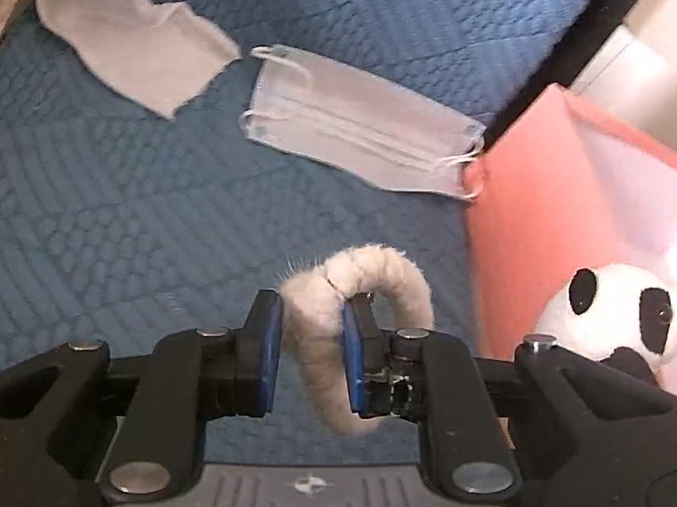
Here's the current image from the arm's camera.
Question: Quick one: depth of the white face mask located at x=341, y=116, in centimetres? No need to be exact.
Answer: Looks like 43 centimetres.

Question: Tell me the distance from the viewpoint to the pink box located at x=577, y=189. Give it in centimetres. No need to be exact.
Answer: 34 centimetres.

